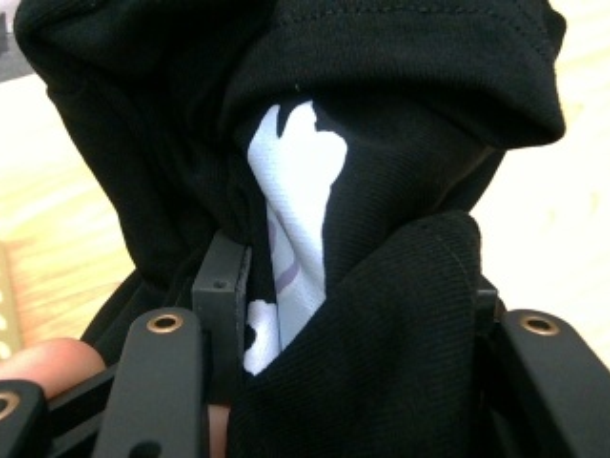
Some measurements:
Please tell me the depth of the point at (336,210) as seen from the camera. Measure in centimetres.
6.6 cm
Between the point at (33,170) and the point at (384,300), which is further from where the shot was taken?
the point at (33,170)
how far away is the point at (355,94) from the camera in this shot
Measure in centimetres.
6.6 cm
What is the distance between the camera and the point at (506,109), in centimetres?
6.6 cm
For this image, determine the depth of the point at (509,100). Measure in centimetres.
6.3 cm
The point at (506,109) and the point at (328,165): distance, in centimetres?
2.9 cm
